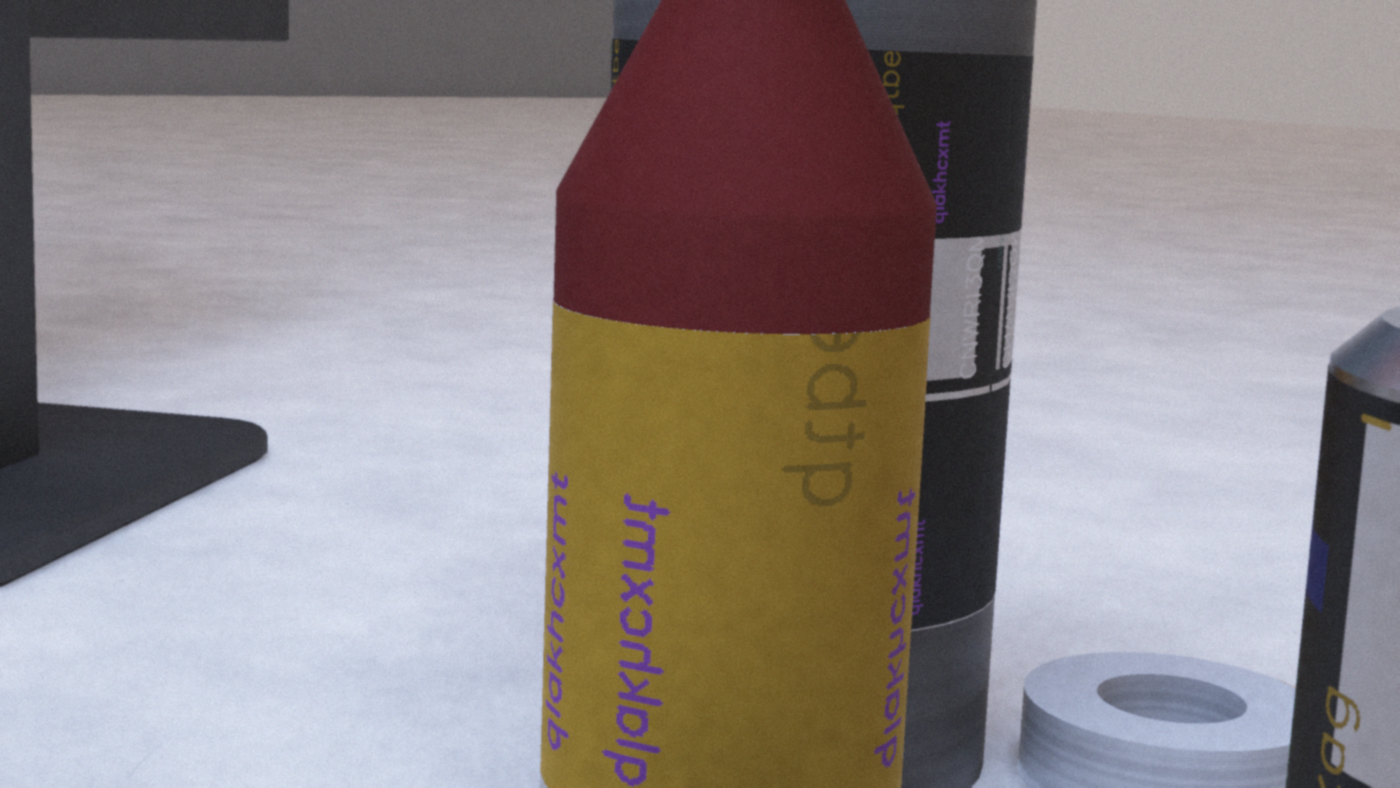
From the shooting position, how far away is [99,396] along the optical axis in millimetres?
800

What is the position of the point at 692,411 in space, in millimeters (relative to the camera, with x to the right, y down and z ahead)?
(-1, 3, 302)

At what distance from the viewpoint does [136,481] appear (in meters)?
0.614

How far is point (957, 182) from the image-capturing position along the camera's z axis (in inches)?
14.79

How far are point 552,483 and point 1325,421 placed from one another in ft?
0.574

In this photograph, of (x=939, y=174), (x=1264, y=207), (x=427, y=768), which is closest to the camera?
(x=939, y=174)

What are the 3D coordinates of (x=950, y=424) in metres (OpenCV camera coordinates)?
(0.050, 0.006, 0.386)

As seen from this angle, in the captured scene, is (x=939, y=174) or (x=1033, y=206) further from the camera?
(x=1033, y=206)

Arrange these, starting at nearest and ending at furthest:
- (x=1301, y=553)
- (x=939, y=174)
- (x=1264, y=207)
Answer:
(x=939, y=174)
(x=1301, y=553)
(x=1264, y=207)

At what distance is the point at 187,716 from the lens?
438 millimetres

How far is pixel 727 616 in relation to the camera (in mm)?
307

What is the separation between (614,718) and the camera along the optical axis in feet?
1.038

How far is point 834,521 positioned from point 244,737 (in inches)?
7.04

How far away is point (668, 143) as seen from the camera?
302 millimetres

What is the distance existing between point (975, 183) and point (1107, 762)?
0.122 meters

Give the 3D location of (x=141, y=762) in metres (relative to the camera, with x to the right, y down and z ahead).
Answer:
(-0.119, 0.078, 0.410)

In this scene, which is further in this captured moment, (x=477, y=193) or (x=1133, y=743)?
(x=477, y=193)

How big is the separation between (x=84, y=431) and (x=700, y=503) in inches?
17.27

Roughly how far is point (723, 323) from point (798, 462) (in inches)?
0.99

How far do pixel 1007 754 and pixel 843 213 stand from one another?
0.593 feet

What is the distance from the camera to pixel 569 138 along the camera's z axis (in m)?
2.891

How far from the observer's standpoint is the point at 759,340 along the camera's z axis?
299 millimetres

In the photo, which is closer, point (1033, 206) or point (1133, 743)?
point (1133, 743)
